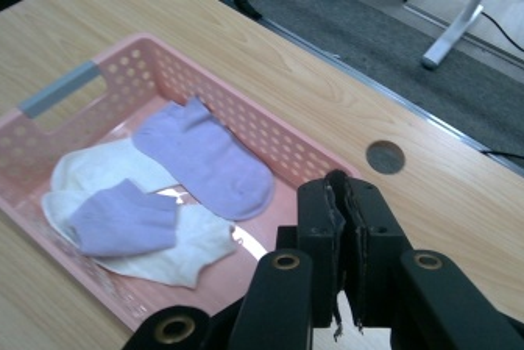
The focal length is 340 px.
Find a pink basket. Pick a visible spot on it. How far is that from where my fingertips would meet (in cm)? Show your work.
Where the fingertips would meet: pixel (331, 213), depth: about 11.2 cm
Pink basket: pixel (148, 74), depth: about 39.6 cm
Forward = object depth - fingertip depth = 39.6 - 11.2 = 28.4 cm
Right of the fingertips: about -19.1 cm
Down from the fingertips: about -14.2 cm
Straight-line distance = sqrt(forward^2 + right^2 + down^2) = sqrt(28.4^2 + (-19.1)^2 + (-14.2)^2) = 37.1 cm
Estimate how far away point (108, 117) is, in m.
0.384
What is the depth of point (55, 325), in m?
0.305
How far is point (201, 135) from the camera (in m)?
0.389
